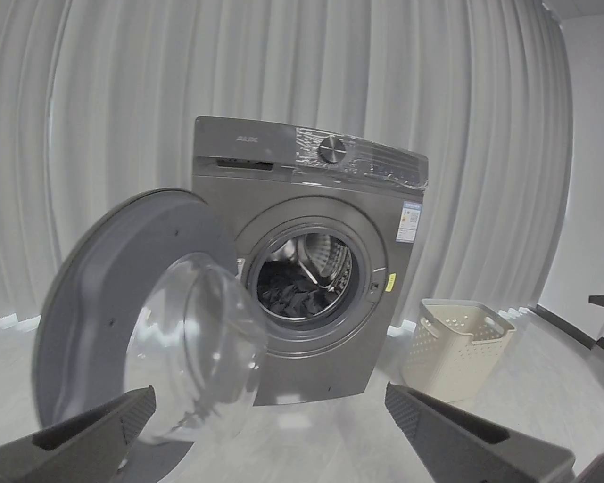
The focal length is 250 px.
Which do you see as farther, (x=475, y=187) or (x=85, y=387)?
(x=475, y=187)

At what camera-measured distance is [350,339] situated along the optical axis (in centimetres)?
71.1

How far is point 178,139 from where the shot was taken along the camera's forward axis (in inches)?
33.16

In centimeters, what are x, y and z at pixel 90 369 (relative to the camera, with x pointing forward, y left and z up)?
(13.8, 17.2, -10.4)

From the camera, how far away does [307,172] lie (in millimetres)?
537

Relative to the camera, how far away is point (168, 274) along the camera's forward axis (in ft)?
0.820

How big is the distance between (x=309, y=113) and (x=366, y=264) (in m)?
0.663

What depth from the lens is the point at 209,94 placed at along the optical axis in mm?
810

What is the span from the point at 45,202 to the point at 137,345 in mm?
991

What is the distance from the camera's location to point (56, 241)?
694 millimetres

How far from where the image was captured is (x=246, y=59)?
0.836 meters

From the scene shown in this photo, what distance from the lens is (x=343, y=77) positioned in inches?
36.54

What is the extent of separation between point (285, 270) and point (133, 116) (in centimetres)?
79.9

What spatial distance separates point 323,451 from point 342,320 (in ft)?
1.345

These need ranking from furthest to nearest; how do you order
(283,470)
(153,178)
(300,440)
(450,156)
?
(450,156) > (153,178) > (300,440) > (283,470)

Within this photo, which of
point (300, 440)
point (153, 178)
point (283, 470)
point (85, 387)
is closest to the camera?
point (85, 387)

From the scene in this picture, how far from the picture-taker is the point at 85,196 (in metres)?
0.731

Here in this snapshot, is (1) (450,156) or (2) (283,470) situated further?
(1) (450,156)

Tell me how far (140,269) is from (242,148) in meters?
0.357

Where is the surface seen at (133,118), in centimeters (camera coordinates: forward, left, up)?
(71.3, 59.0, 46.9)

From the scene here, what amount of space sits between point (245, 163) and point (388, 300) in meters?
0.549

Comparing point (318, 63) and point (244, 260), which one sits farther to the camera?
point (318, 63)

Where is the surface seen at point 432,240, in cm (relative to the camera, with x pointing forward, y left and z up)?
(124.3, -69.0, 1.5)
